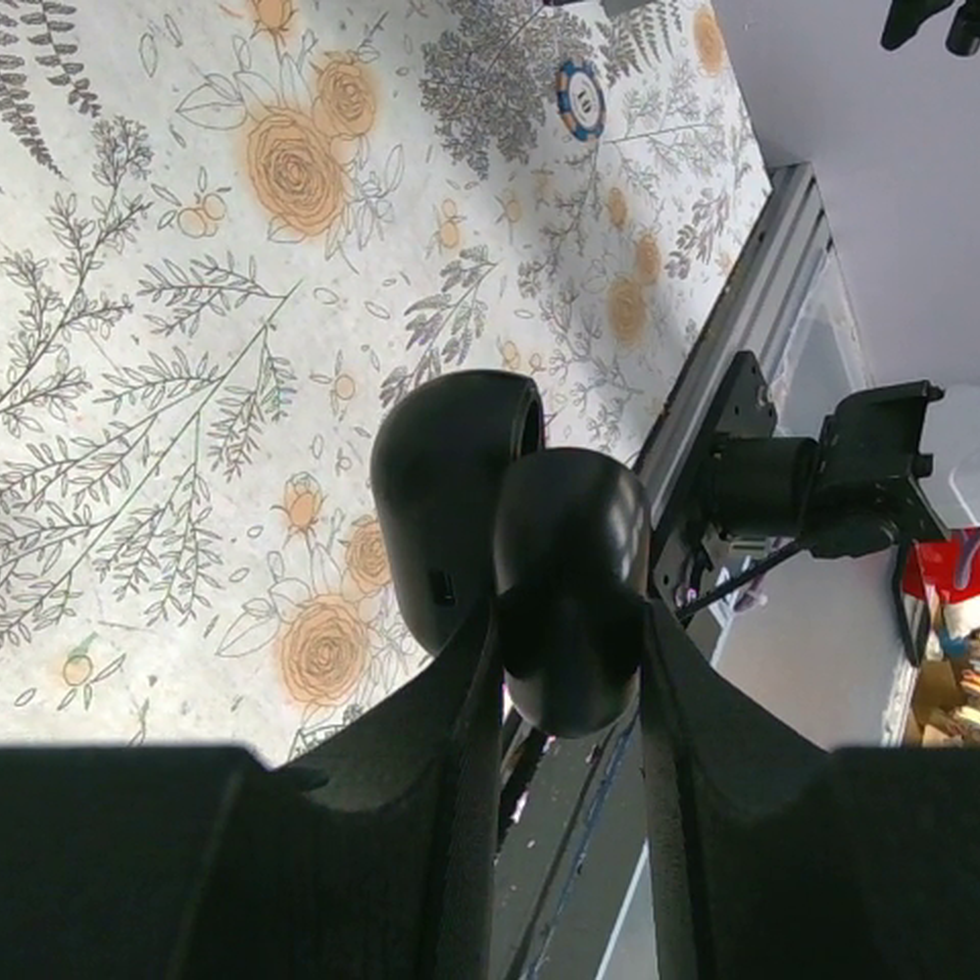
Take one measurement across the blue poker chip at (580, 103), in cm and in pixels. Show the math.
Actual span ≈ 3.9 cm
Edges: (575, 62), (586, 139)
Apparent span = √((586 − 575)² + (139 − 62)²) = 78 px
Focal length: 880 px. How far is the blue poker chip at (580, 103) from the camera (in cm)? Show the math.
Distance = focal length × actual span ÷ apparent span = 880 × 3.9 ÷ 78 = 44.0 cm
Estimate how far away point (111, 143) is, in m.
0.26
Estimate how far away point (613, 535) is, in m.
0.12
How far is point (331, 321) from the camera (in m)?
0.32
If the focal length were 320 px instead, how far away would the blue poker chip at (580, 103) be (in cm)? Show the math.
Distance = focal length × actual span ÷ apparent span = 320 × 3.9 ÷ 78 = 16.0 cm
